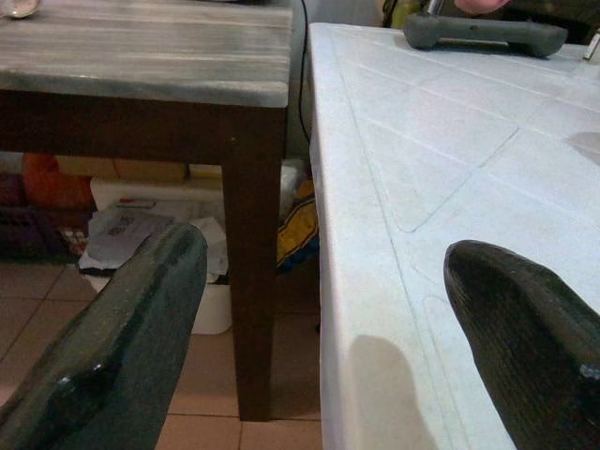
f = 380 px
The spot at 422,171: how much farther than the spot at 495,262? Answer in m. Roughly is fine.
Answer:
0.15 metres
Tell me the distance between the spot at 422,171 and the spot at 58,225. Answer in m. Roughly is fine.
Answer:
1.10 metres
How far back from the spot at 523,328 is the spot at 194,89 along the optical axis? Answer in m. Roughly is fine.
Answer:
0.25 metres
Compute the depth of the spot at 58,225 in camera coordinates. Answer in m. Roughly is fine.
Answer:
1.04 metres
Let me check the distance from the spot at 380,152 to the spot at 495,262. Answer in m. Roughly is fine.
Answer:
0.18 metres
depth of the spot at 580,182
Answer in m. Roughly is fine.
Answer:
0.24 metres
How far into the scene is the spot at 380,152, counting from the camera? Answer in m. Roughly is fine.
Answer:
0.25 metres
